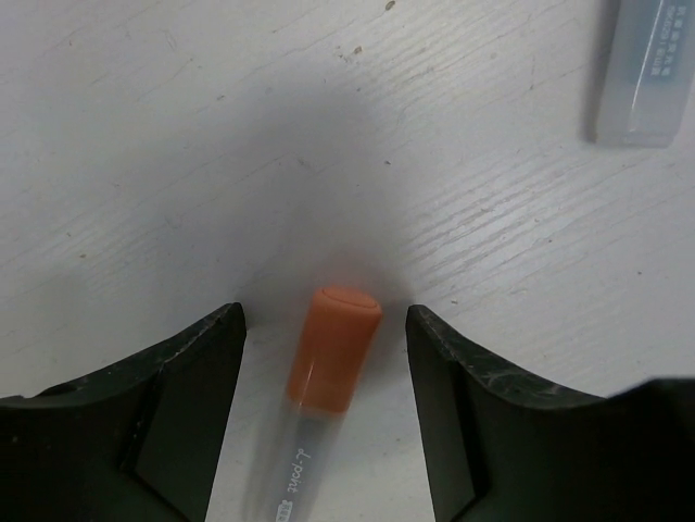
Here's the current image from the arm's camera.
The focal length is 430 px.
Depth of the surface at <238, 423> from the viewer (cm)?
The depth is 16.5 cm.

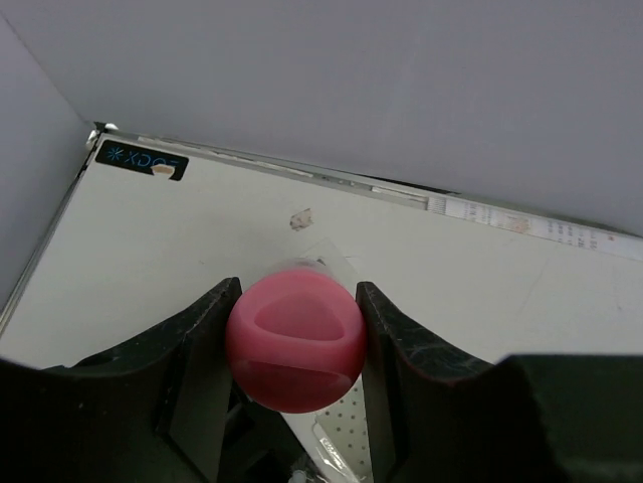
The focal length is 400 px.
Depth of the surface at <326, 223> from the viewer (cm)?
The depth is 46.5 cm.

